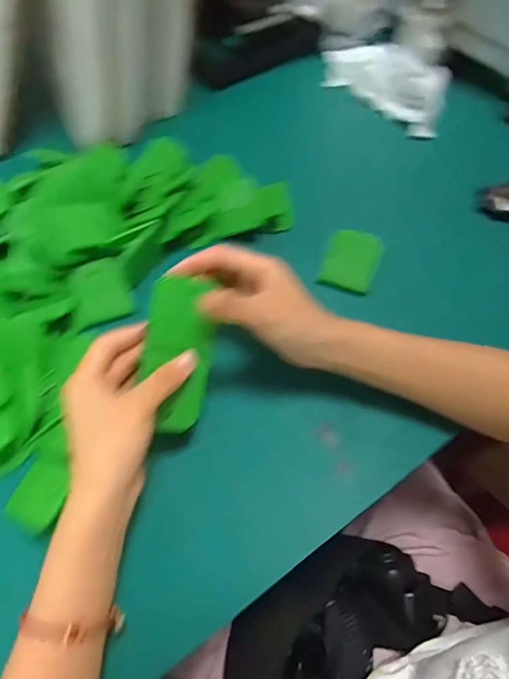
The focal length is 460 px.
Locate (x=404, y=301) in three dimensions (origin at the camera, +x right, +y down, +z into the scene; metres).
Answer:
(0.237, -0.061, 0.724)

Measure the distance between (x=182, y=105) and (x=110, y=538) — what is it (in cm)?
50.4

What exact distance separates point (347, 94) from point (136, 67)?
0.284 m

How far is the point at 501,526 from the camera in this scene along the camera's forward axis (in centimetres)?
64.4

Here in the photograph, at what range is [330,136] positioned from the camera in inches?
26.97

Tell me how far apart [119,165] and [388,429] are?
36.7 cm

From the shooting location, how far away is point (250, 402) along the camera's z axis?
0.369 meters

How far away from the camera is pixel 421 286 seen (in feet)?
2.210

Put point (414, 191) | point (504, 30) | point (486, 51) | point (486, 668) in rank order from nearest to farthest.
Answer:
point (486, 668) < point (414, 191) < point (504, 30) < point (486, 51)

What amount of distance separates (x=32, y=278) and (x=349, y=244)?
28.8cm

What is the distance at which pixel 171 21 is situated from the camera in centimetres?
48.4

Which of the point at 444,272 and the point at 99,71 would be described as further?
the point at 444,272

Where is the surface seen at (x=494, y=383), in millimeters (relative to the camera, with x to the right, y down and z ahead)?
(178, 33, 339)

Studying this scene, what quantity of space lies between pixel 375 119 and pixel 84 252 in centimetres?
41.0

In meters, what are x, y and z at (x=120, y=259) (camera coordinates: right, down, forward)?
(-0.123, -0.074, 0.419)

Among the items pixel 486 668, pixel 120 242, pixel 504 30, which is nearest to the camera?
pixel 486 668

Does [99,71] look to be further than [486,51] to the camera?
No

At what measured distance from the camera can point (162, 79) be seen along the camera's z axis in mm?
525

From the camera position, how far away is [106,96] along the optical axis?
48.5cm

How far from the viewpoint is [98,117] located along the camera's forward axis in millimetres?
503

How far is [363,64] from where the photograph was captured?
0.598 metres

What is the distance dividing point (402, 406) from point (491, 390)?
67 millimetres

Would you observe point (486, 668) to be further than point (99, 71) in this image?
No
